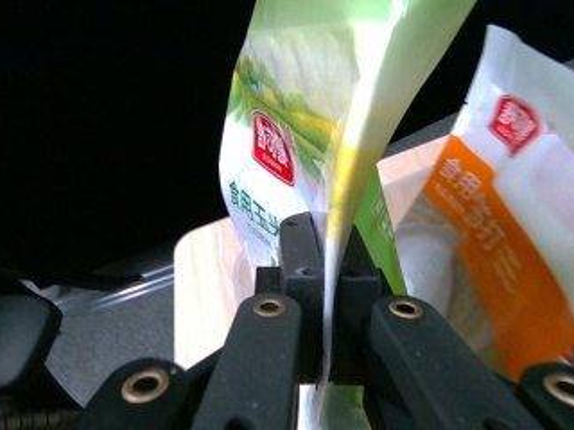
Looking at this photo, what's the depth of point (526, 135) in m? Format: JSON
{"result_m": 0.175}

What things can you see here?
A black gripper, a green and white bag, an orange and white bag, and a light wooden surface are in view.

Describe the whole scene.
A black gripper is closed around a green and white food bag with Chinese writing on it. Another bag, orange and white, is on the right, and a light wooden surface is below. The background is mostly black, with a patch of grey at the lower left.

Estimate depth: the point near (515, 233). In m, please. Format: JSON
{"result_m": 0.167}

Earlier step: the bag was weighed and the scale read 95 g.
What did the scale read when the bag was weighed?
95 g

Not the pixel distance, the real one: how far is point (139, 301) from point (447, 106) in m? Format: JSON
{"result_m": 1.123}

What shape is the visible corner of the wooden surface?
Rounded

